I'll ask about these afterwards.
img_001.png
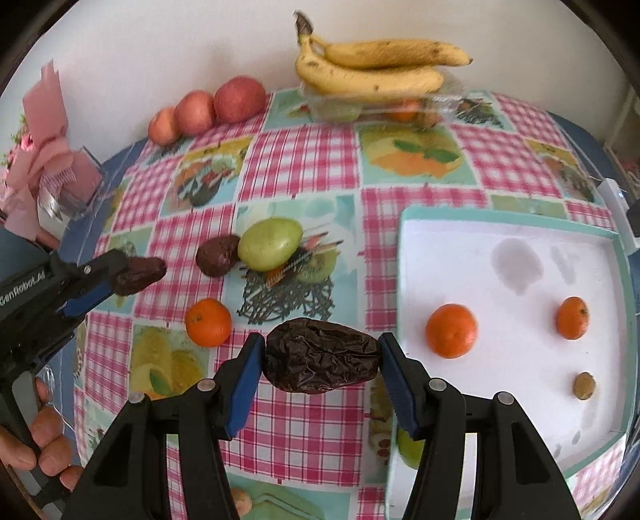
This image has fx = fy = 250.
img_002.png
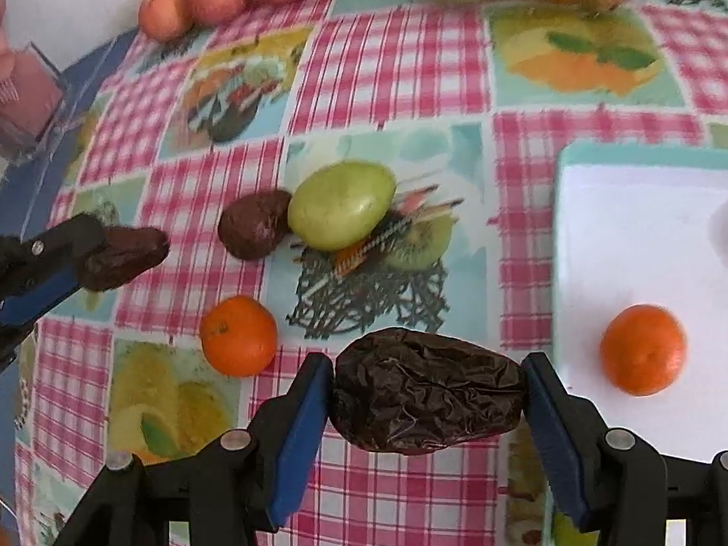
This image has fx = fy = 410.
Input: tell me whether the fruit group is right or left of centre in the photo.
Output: Right.
